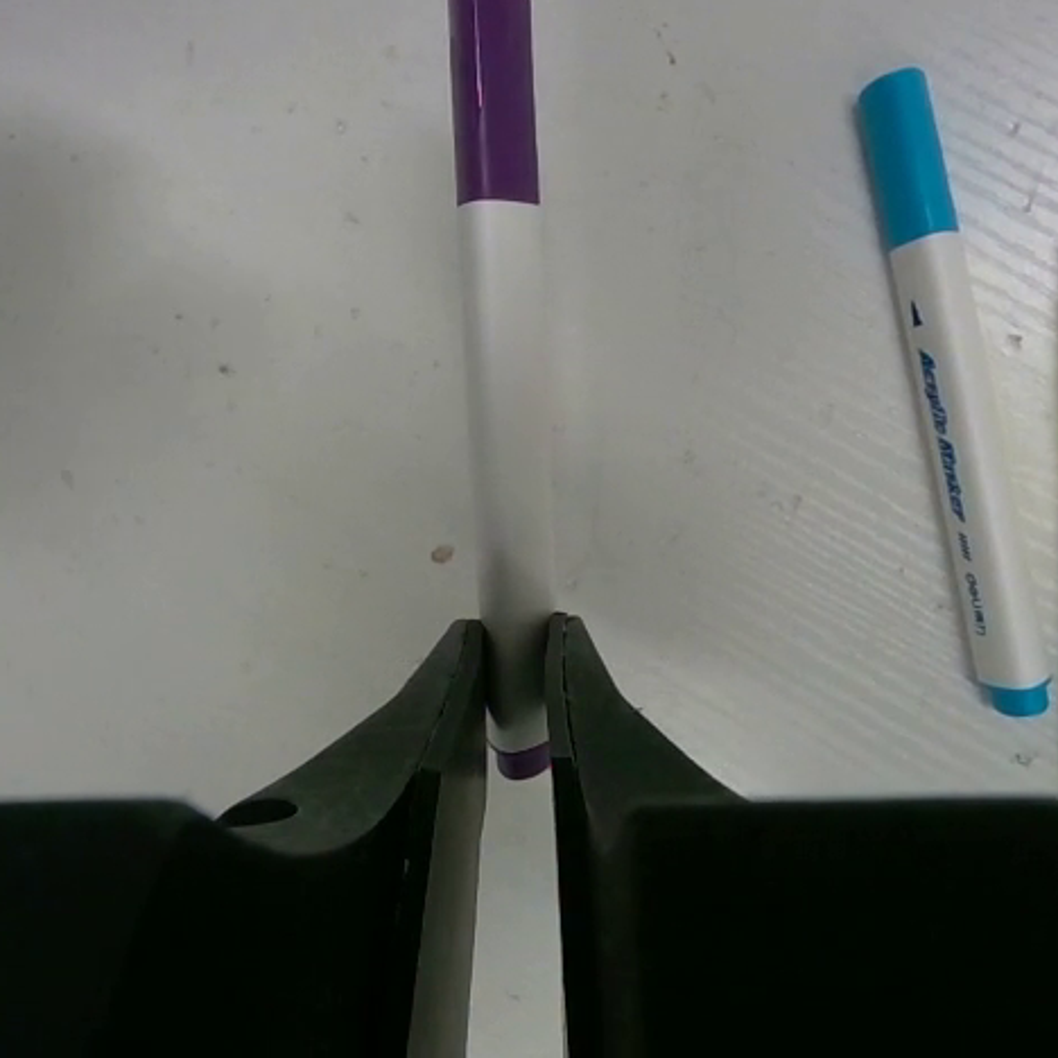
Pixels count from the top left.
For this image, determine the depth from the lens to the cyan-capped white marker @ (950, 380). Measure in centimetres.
Roughly 16.6 centimetres from the viewpoint.
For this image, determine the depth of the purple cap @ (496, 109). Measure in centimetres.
Roughly 12.7 centimetres from the viewpoint.
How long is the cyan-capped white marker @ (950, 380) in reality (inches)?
Maybe 4.8 inches.
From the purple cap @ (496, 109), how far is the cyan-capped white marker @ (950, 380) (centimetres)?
Around 9.7 centimetres.
